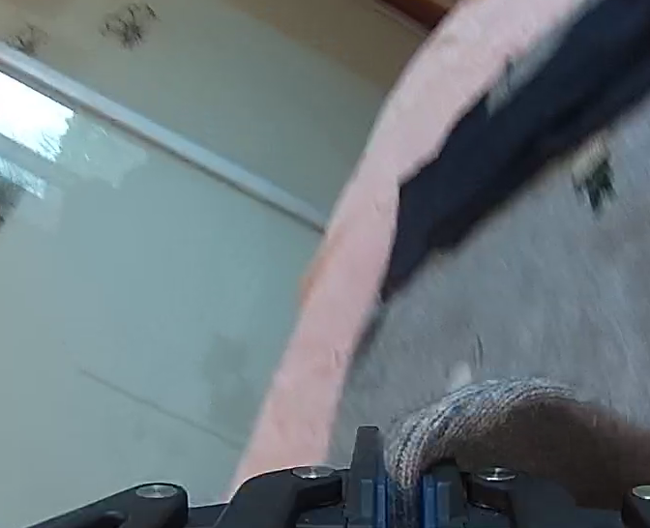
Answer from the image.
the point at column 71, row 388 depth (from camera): 1.047 metres.
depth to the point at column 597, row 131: 0.373 metres.
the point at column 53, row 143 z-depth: 1.216 metres.
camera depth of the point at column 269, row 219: 1.323 metres.
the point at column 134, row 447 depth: 1.046 metres.
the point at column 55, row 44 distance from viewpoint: 1.343 metres.
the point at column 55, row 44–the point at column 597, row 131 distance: 1.250 metres.
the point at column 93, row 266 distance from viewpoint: 1.148 metres.
